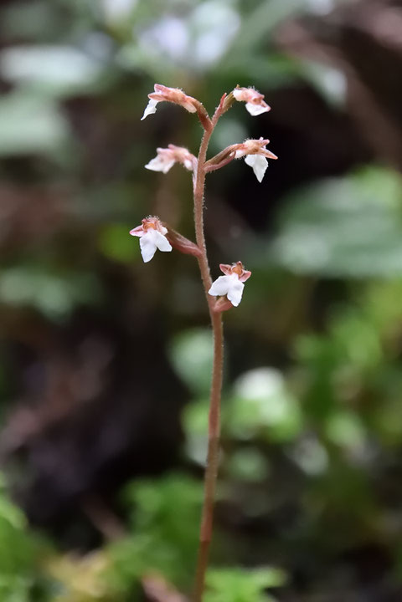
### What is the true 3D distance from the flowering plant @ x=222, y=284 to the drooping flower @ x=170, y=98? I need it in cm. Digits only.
3.1

